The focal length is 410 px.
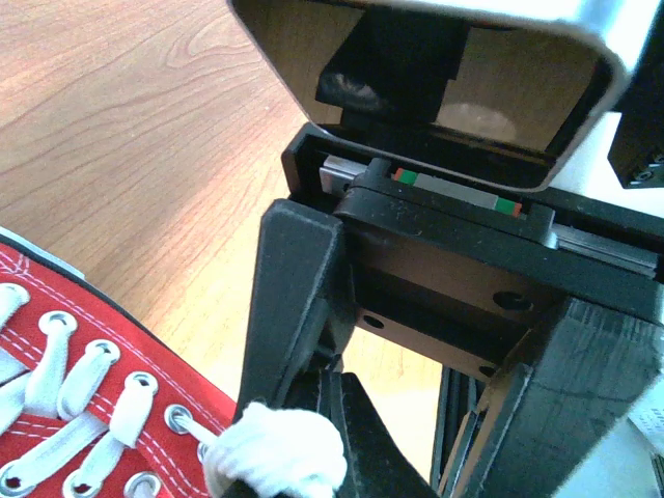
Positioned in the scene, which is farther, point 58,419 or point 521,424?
point 58,419

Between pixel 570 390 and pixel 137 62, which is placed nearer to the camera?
pixel 570 390

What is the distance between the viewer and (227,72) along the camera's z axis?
12.22 inches

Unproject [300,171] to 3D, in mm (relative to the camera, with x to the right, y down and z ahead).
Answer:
(-7, -21, 109)

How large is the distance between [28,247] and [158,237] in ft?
0.198

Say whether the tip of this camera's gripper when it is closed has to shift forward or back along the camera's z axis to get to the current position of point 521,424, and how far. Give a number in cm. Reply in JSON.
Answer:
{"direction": "back", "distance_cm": 2.4}

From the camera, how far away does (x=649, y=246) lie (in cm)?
8.5

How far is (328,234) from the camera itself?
8.5cm

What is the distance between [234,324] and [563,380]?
0.183m

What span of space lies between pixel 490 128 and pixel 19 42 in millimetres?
249

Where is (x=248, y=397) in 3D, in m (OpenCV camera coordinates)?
(-0.017, 0.031, 0.085)

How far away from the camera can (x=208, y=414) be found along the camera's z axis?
138mm

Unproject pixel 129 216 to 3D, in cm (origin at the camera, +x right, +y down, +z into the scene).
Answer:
(-10.3, -1.8, 20.9)

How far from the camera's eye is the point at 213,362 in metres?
0.208

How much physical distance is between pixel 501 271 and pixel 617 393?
0.028 m

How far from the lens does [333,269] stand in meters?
0.088

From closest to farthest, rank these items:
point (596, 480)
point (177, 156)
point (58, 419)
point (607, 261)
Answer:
point (607, 261) → point (58, 419) → point (177, 156) → point (596, 480)

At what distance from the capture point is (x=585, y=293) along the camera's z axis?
7.5 cm

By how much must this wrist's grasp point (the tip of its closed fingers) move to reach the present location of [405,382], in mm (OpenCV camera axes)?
(58, 65, 213)

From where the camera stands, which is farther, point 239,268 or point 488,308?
point 239,268

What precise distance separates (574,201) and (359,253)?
1.89 inches

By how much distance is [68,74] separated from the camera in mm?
217

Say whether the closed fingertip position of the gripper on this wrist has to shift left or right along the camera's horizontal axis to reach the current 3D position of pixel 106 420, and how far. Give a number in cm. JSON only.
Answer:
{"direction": "left", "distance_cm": 6.6}

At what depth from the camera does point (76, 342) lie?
0.410ft

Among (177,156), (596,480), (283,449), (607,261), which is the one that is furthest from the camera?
(596,480)

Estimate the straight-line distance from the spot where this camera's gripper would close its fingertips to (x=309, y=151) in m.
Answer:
0.063

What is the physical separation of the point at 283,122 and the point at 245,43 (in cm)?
7.9
